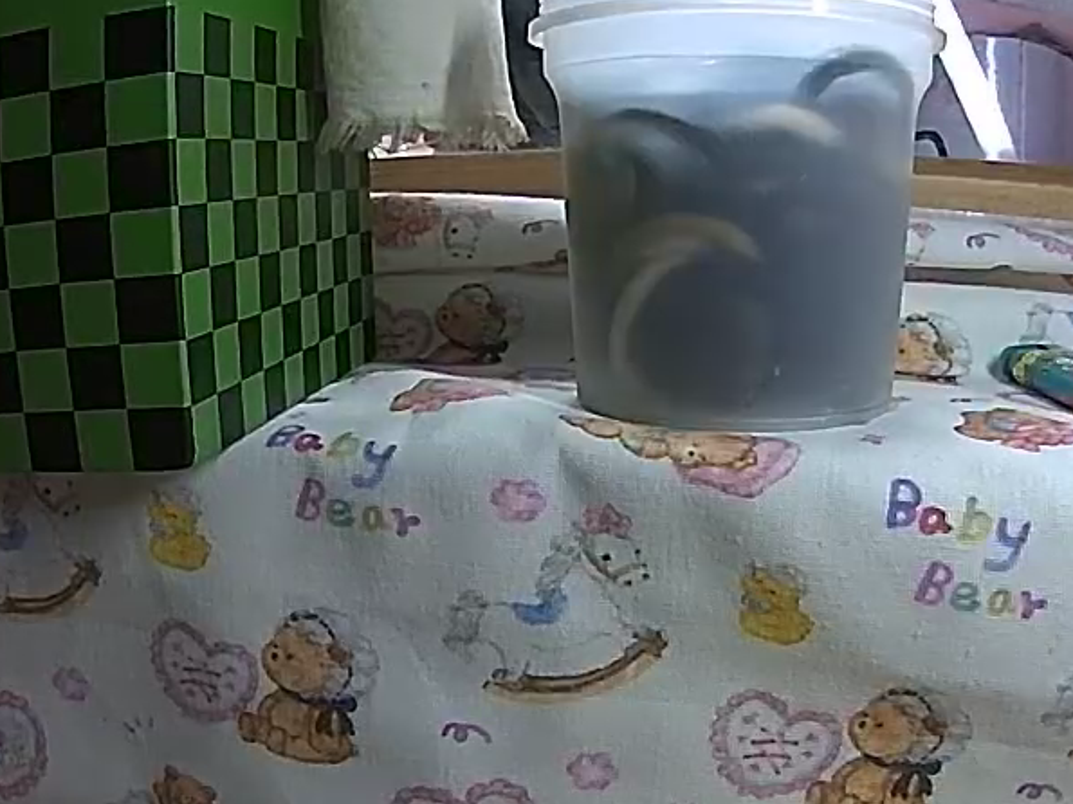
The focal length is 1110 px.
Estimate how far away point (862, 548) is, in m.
0.216
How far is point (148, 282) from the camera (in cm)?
19.1
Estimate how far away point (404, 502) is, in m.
0.223
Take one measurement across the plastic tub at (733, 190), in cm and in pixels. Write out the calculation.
Actual size ~ 7.5 cm
Edges: (567, 182), (911, 189)
Apparent size = sqrt((911 - 567)**2 + (189 - 182)**2) = 344 px
